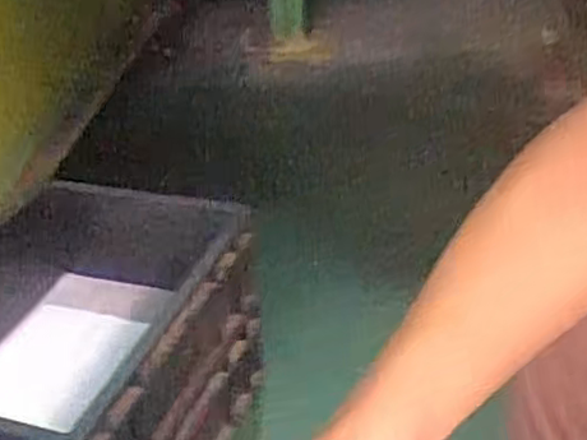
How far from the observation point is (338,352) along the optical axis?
949 millimetres

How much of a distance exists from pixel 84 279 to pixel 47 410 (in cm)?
17.1

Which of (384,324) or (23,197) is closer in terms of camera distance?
(23,197)

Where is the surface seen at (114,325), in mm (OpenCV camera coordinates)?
(-184, 109, 823)

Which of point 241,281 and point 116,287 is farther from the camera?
point 116,287

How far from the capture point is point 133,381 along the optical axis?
23.93 inches

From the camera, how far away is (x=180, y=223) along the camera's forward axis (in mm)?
859

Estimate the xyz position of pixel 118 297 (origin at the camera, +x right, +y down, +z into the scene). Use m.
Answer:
(-0.194, 0.086, 0.886)

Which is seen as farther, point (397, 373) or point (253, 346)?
point (253, 346)

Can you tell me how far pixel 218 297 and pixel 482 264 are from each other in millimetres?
443

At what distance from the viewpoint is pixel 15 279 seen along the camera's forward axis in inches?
35.17

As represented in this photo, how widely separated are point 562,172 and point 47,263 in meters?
0.653

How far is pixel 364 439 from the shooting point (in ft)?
1.049

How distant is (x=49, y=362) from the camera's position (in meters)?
0.805

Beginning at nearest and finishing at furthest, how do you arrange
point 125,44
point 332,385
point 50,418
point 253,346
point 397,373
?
point 397,373 → point 125,44 → point 50,418 → point 253,346 → point 332,385

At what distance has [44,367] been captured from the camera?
0.801m

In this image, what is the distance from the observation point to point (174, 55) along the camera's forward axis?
66.7 cm

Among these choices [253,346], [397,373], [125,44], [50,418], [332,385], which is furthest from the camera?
[332,385]

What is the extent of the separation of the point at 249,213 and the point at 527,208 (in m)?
0.453

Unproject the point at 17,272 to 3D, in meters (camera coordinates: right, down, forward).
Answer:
(-0.308, 0.058, 0.886)

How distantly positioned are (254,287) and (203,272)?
75 mm

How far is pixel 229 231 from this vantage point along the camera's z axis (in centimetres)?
78.9

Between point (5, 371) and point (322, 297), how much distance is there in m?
0.348
